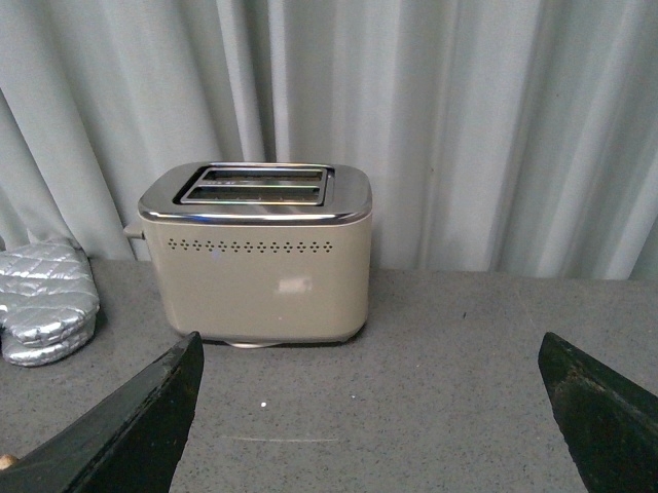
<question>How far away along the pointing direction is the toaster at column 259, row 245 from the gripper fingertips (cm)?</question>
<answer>28.5 centimetres</answer>
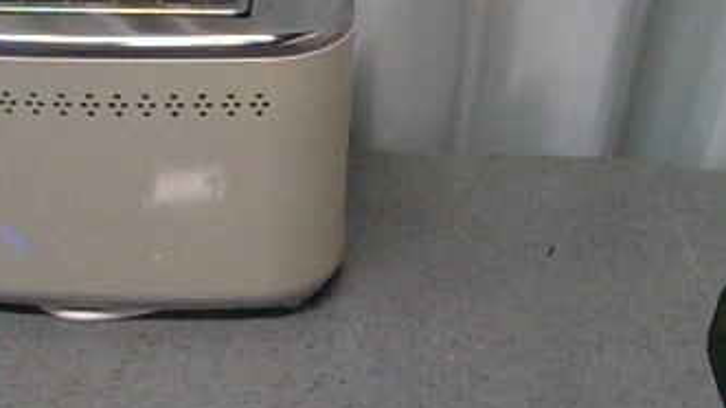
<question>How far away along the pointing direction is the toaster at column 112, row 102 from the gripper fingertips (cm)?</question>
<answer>28.5 centimetres</answer>
